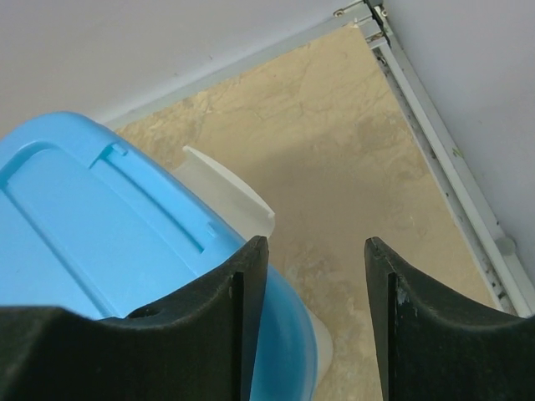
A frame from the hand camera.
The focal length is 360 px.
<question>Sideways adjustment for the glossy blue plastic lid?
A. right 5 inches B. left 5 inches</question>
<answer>B</answer>
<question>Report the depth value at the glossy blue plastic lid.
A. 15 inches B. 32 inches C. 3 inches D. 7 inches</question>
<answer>D</answer>
